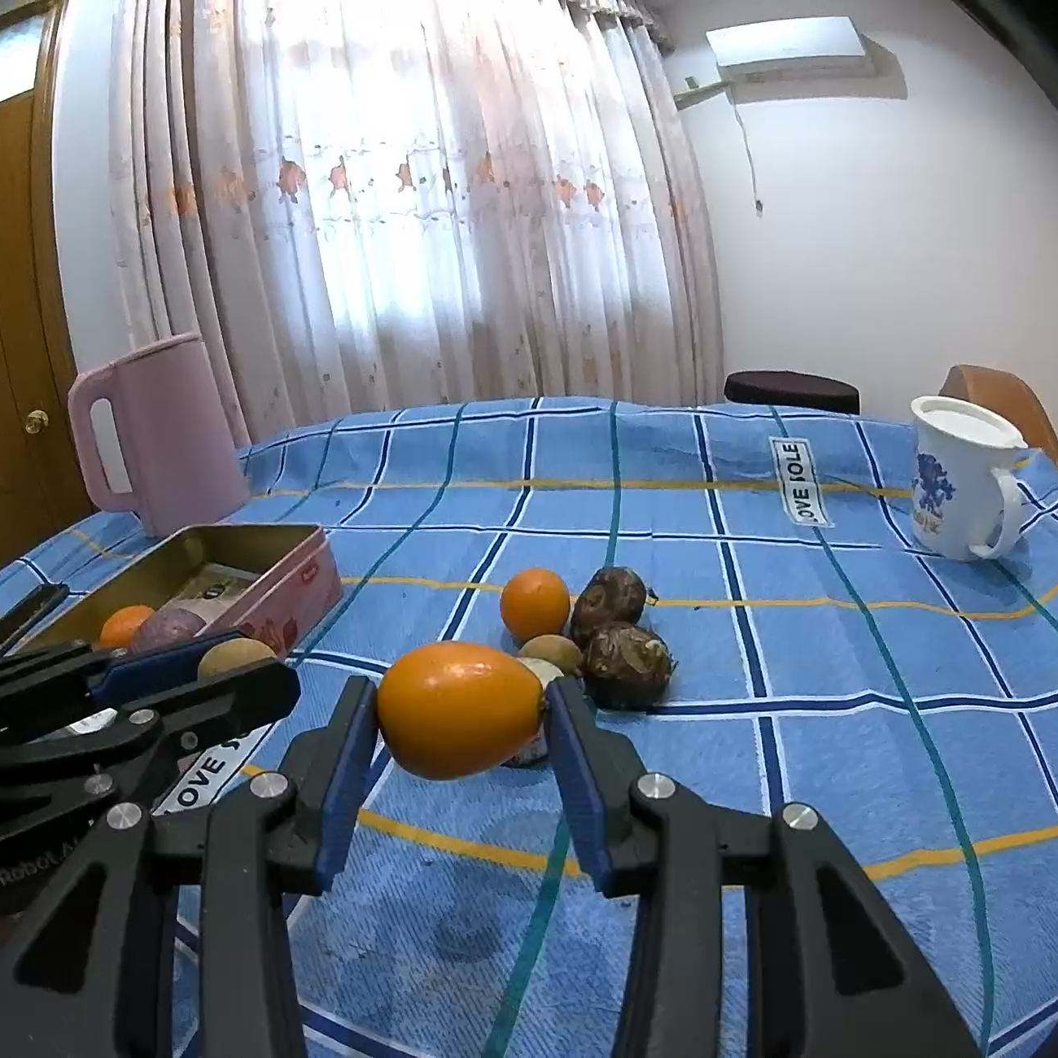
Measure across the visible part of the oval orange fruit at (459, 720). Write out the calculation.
Actual size ≈ 3.2 cm
Endpoints: (459, 642), (459, 777)
Size in pixels = 777 - 642 = 135 px
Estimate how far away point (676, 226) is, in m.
1.73
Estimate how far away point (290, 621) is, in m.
0.27
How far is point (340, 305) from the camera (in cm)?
113.3
